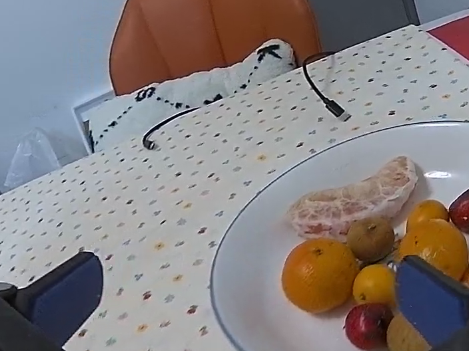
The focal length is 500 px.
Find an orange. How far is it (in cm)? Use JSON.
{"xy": [319, 270], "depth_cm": 25.1}
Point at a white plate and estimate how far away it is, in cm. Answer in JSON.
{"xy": [300, 348], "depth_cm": 24.0}
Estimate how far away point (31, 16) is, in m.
1.717
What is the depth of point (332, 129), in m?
0.456
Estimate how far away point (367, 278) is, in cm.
24.3
